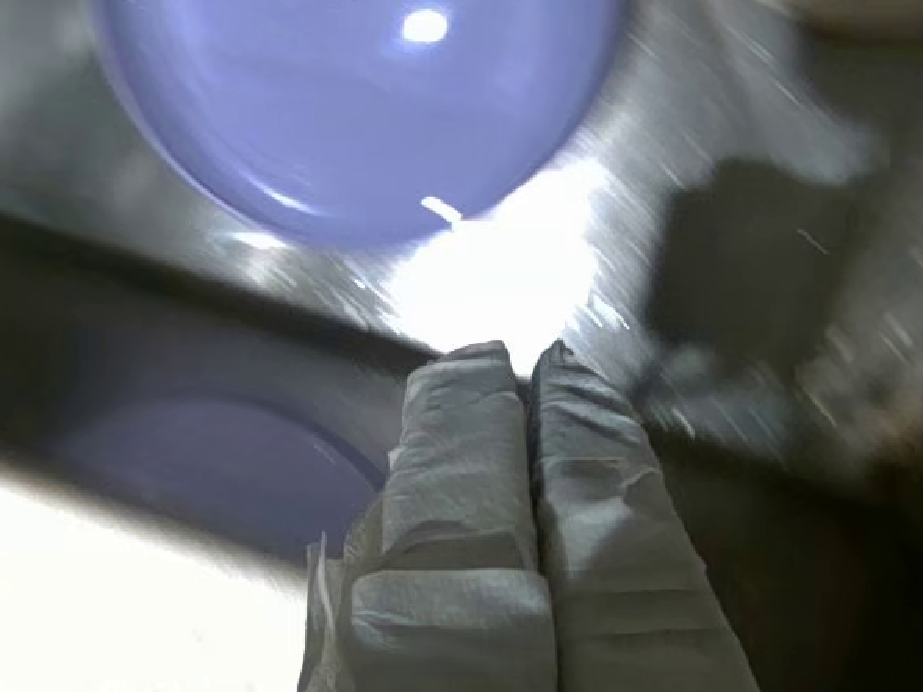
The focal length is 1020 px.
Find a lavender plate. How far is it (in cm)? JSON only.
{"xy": [362, 44], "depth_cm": 37.6}
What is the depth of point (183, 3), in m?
0.377
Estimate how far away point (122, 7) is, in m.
0.376
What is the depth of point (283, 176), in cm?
39.7
